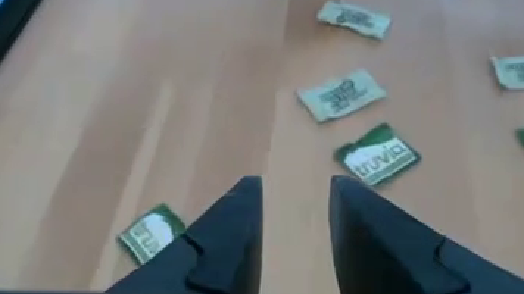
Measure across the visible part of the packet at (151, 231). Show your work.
Physical size ~ 3.8 cm
Edge pixels: (128, 252), (174, 213)
Size in pixels = sqrt((174 - 128)**2 + (252 - 213)**2) = 60 px
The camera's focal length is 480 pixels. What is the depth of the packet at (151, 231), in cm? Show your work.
Distance = focal length * physical size / size in pixels = 480 * 3.8 / 60 = 30.4 cm
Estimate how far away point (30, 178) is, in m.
0.34
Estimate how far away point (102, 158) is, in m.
0.35
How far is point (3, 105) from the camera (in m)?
0.38
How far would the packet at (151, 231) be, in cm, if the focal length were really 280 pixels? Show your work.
Distance = focal length * physical size / size in pixels = 280 * 3.8 / 60 = 17.7 cm
